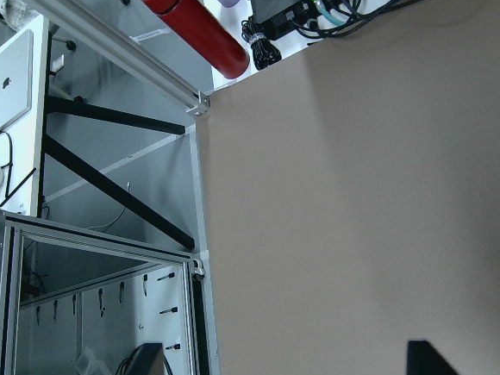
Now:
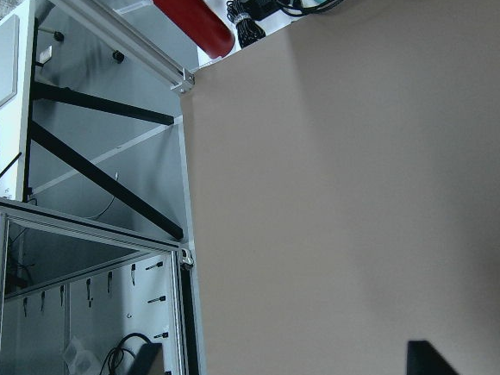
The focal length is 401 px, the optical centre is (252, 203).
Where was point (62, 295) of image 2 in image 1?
[74, 304]
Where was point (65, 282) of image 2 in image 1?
[78, 291]
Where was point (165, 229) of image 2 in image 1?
[176, 239]
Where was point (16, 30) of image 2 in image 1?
[30, 45]
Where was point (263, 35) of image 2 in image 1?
[278, 56]
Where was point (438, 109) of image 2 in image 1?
[460, 138]
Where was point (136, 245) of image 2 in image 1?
[148, 257]
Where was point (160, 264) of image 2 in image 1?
[172, 275]
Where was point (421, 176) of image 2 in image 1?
[444, 207]
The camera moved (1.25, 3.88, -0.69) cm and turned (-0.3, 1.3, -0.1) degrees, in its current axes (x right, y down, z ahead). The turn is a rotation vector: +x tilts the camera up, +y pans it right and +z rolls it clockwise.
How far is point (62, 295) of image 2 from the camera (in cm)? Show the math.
Match in image 1: (74, 304)
Lens distortion: small
With the camera's turn undone = (74, 304) rotated by (0.3, -1.3, 0.1) degrees = (63, 302)
Shift in y = 302 - 295 = 7 px, too small to triangulate
Depth ≈ 205.2 cm
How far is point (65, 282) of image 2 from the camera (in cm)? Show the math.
Match in image 1: (78, 291)
Lens distortion: small
With the camera's turn undone = (78, 291) rotated by (0.3, -1.3, 0.1) degrees = (67, 289)
Shift in y = 289 - 282 = 7 px, too small to triangulate
Depth ≈ 206.8 cm
